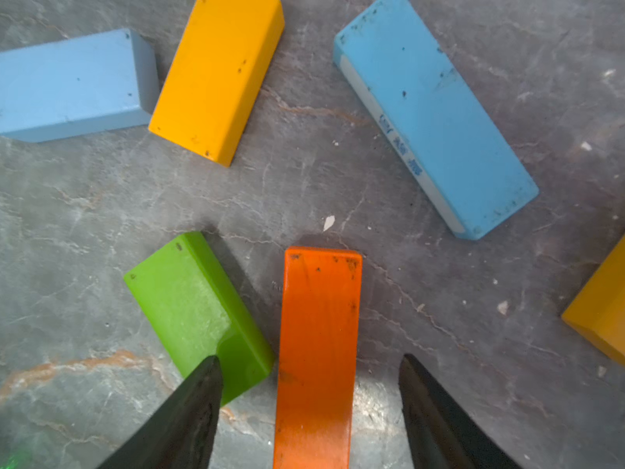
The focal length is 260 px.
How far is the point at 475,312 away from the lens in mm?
111

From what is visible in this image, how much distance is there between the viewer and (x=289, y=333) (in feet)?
0.33

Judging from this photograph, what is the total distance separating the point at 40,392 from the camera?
121 millimetres

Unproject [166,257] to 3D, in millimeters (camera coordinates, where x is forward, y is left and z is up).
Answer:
(100, 56, -8)

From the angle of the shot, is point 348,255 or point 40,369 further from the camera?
point 40,369

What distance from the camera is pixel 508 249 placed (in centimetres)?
10.9

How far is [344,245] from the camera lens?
0.11 m

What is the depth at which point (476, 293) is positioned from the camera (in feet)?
0.36

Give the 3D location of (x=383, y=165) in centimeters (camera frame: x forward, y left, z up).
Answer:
(11.0, -3.0, 2.7)

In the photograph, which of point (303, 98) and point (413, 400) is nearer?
point (413, 400)

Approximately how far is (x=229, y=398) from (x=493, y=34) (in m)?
0.17

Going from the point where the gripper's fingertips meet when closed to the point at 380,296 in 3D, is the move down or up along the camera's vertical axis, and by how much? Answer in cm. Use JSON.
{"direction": "up", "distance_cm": 2.4}

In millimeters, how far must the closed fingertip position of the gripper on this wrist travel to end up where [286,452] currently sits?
30

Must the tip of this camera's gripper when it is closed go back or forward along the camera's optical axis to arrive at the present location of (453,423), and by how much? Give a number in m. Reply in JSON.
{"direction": "back", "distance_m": 0.031}

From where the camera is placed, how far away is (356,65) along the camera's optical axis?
9.4cm

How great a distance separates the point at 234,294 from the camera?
10.9cm

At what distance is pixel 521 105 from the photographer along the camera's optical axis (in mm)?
106

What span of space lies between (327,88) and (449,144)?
5.3 cm

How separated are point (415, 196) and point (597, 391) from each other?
4.20 inches

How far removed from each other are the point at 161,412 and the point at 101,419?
3.26 inches

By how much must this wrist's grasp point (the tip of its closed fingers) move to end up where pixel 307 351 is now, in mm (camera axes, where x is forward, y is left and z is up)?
(3, 2, 8)

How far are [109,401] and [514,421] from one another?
17.7 cm

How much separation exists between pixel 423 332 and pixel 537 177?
0.248 feet

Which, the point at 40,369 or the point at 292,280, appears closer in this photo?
the point at 292,280

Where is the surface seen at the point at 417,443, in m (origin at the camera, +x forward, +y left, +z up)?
(0.085, -0.033, -0.062)
